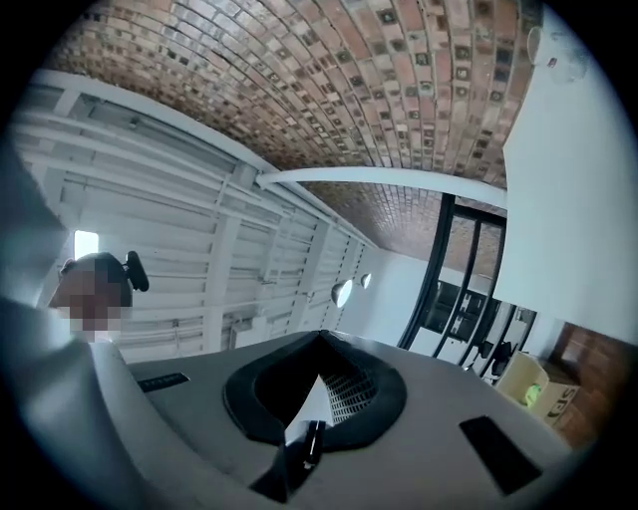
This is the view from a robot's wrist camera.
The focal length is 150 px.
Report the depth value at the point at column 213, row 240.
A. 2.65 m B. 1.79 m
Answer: B.
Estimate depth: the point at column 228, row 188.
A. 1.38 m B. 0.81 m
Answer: A.
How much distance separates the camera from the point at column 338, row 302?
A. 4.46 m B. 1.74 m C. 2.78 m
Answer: C.
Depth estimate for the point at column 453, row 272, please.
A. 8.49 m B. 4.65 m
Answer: B.
